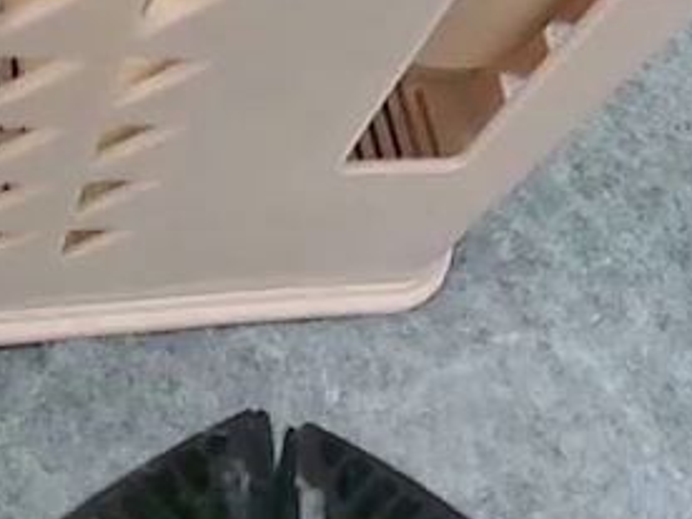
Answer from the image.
Straight-line distance, the point at (269, 16) to the point at (653, 319), in inches?
Looks like 5.7 in.
With the point at (630, 21) as zero, what's the depth of the point at (344, 435), in inches?
Roughly 2.4 in farther from the camera.
Can you tell how far the point at (382, 191) is from the camera, in inches?
The depth is 7.1 in.
If I'm looking through this camera, how far away is the point at (269, 16), in inches?
That's 5.0 in.
Let me know the depth of the point at (653, 319). Give it in inches.
It's about 9.6 in away.
